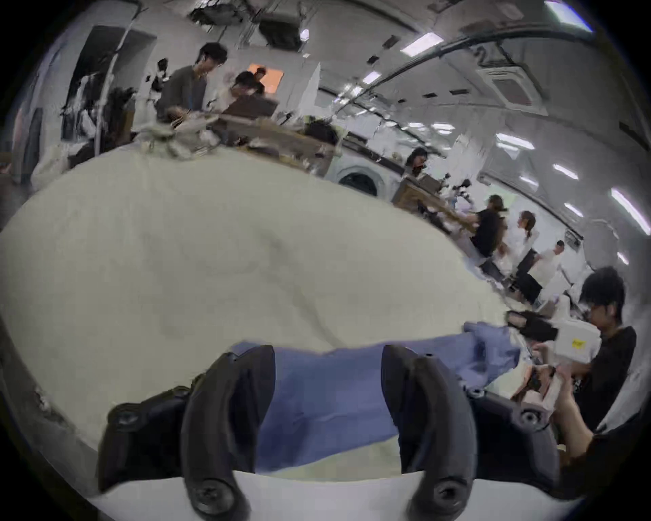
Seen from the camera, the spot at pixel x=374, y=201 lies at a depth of 40 in.
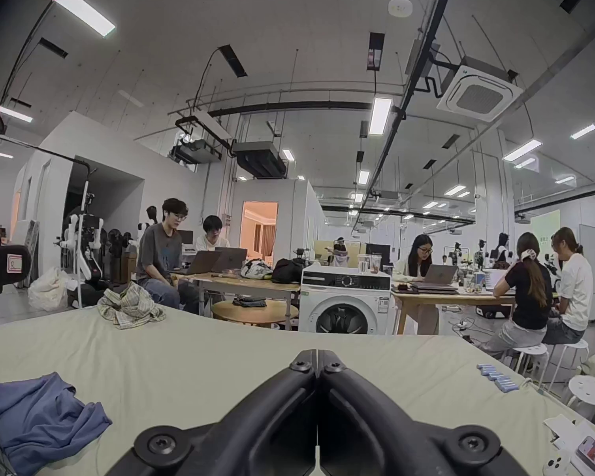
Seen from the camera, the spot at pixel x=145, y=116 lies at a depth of 224 in.
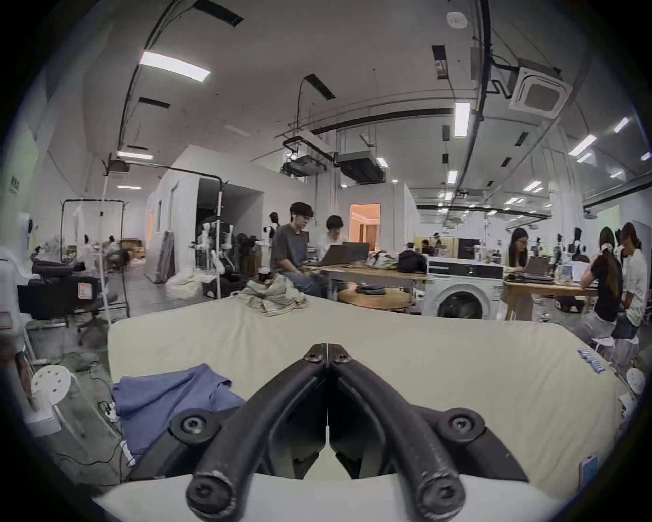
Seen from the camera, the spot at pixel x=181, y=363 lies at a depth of 16 in.
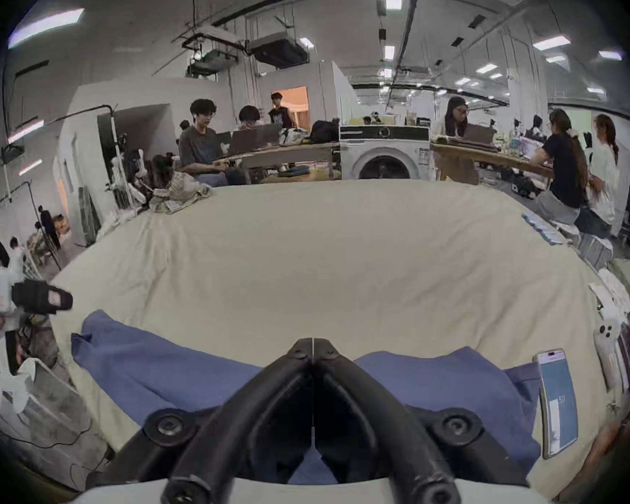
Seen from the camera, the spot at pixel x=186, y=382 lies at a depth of 7 in.
